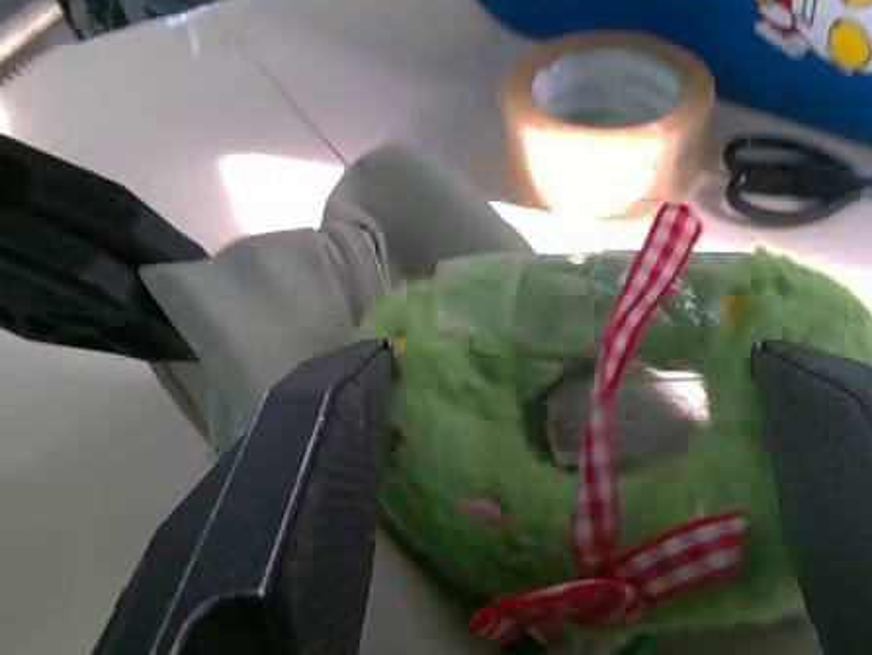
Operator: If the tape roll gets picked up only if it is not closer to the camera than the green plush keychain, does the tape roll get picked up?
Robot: yes
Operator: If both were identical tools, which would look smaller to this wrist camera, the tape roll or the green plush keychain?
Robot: the tape roll
